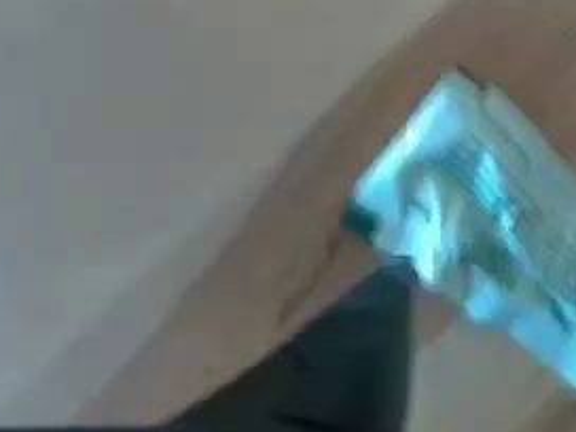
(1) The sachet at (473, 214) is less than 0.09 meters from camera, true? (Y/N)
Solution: N
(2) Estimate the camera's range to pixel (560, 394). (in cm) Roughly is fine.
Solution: 13 centimeters
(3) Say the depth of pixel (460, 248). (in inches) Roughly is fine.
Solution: 5 inches
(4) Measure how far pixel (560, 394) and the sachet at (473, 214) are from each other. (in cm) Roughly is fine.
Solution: 5 centimeters
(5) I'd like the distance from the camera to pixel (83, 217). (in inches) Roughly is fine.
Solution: 5 inches
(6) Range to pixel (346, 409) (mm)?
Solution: 64 millimeters
